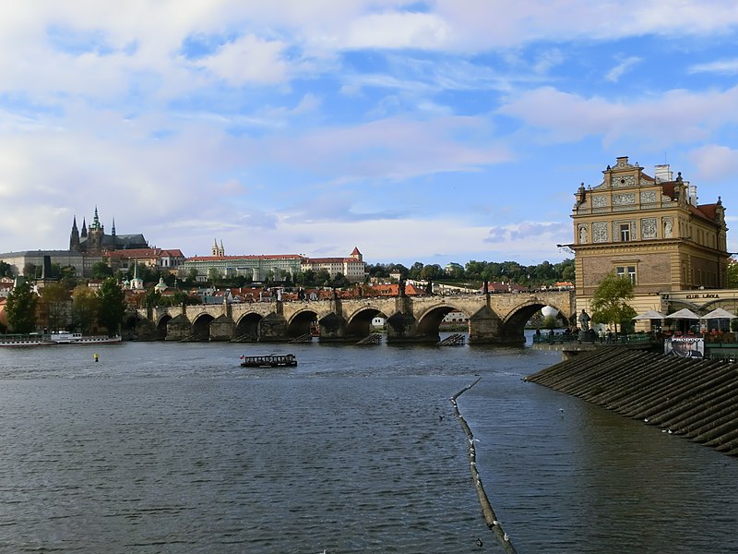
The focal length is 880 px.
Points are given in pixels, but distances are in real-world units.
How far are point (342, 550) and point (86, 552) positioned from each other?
531 cm

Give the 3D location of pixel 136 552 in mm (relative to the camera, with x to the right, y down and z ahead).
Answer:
(-4742, 5606, 17844)

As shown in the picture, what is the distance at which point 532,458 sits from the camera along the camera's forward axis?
83.1ft

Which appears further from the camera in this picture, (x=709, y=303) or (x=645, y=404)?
(x=709, y=303)

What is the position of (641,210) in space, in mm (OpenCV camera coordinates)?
(20256, -4970, 65125)

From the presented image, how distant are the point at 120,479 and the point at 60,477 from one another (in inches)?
78.4

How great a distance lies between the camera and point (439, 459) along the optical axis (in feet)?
85.4

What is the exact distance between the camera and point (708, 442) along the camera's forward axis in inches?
1025

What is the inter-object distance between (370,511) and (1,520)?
8750 millimetres

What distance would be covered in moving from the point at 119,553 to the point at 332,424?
17.4m

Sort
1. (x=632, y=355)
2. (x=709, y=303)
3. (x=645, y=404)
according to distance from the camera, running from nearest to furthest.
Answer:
(x=645, y=404)
(x=632, y=355)
(x=709, y=303)

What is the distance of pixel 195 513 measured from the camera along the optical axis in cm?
2069

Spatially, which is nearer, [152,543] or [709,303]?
[152,543]

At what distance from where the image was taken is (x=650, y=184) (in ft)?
214

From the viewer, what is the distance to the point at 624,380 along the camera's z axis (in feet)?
130

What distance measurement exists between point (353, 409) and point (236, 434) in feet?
26.6

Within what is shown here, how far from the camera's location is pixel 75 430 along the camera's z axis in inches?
1391

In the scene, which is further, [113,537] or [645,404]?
[645,404]

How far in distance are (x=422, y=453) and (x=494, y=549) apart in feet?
33.1

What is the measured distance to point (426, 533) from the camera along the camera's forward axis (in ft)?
60.2

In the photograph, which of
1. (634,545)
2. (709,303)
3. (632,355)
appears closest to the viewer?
(634,545)

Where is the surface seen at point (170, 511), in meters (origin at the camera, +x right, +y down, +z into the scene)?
(-4.78, 5.62, 21.06)

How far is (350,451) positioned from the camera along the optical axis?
28.1 m
